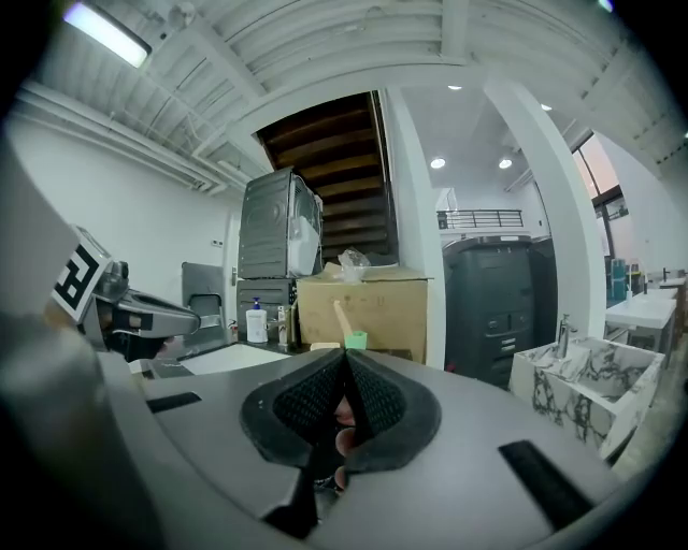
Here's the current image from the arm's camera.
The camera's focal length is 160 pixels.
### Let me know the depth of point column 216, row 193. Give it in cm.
Roughly 211.4 cm.

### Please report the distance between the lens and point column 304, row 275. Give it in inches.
Roughly 44.7 in.

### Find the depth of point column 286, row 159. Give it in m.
Roughly 1.637 m.

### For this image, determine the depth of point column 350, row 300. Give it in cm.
Roughly 59.2 cm.

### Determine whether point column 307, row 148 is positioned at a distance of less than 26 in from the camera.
Nope.

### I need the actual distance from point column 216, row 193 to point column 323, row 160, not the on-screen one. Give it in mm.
Roughly 1878 mm.

